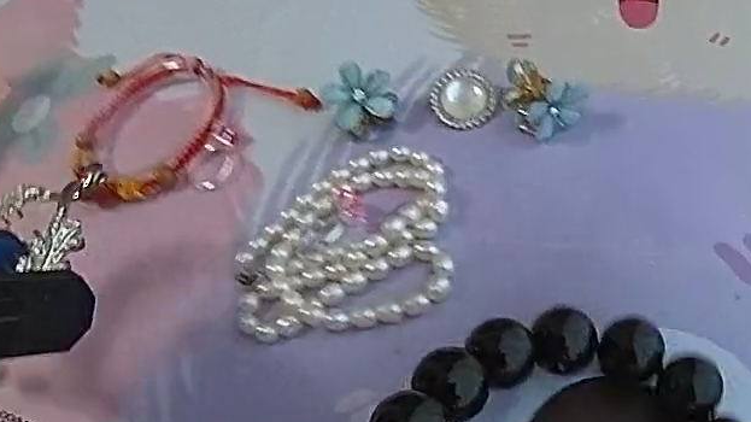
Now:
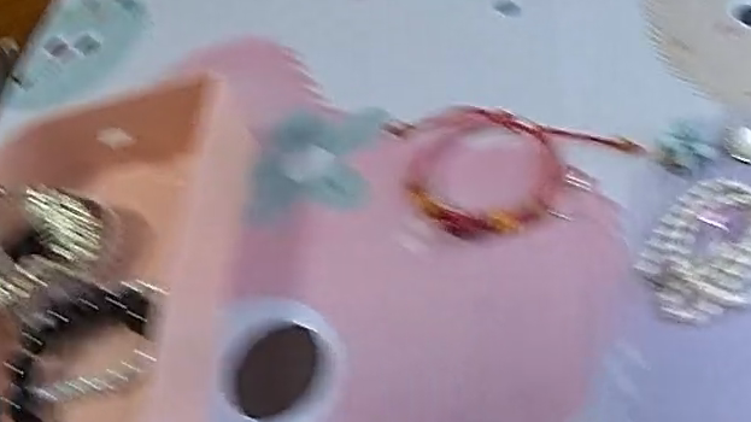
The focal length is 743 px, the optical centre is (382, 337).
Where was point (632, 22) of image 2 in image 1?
out of view
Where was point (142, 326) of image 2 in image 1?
out of view
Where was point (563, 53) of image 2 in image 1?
out of view
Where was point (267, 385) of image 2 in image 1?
out of view
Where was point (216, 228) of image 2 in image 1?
out of view
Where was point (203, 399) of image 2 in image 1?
out of view
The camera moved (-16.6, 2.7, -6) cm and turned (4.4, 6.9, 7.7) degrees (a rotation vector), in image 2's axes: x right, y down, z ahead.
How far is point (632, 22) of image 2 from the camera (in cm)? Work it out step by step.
Match in image 1: out of view, so can't triangulate
Depth by eye ≈ 33.3 cm
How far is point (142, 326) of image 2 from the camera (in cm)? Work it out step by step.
Match in image 1: out of view, so can't triangulate
Depth by eye ≈ 30.3 cm
